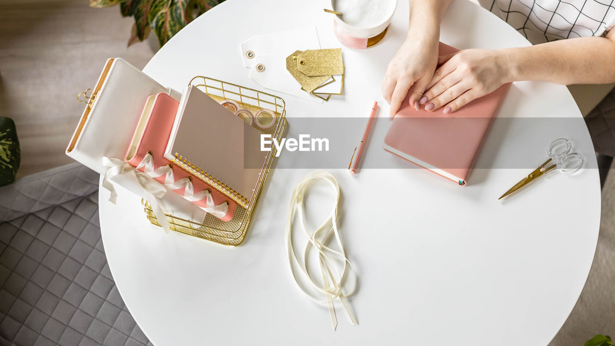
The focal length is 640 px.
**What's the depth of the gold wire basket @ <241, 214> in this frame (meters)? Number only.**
1.053

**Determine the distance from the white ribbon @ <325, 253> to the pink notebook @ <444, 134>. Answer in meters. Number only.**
0.279

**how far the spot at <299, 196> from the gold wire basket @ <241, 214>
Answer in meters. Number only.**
0.100

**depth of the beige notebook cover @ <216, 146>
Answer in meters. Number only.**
0.988

